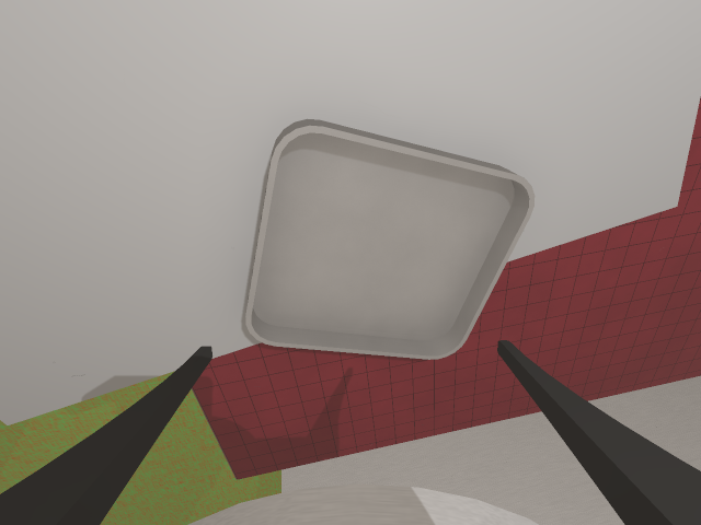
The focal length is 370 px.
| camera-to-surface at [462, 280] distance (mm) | 290 |
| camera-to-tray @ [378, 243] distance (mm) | 262 |
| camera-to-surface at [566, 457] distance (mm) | 628 |
